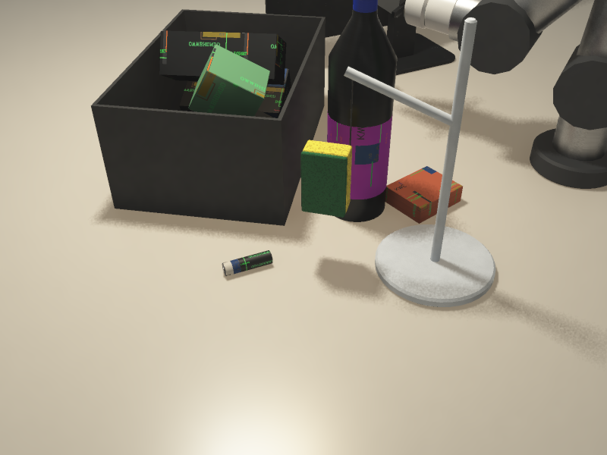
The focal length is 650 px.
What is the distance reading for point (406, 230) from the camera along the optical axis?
900mm

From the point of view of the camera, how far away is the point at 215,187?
2.996 feet

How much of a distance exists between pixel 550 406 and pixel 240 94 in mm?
537

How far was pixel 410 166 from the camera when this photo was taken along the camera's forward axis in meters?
1.056

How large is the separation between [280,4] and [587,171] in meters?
0.627

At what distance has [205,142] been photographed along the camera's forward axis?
0.871 m

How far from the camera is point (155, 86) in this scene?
1066mm

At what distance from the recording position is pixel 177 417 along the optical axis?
2.214 ft

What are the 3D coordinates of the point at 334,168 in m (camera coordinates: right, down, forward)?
(0.036, -0.070, 0.767)

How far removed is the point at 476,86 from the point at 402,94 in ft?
2.060

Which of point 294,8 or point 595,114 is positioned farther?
point 294,8

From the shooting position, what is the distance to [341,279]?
842 millimetres

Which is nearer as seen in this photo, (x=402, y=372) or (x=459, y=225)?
(x=402, y=372)

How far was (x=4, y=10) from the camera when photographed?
1666 millimetres

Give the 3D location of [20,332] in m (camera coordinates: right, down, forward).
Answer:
(-0.338, 0.125, 0.772)

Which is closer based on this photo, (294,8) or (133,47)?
(294,8)

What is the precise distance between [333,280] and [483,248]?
0.208m
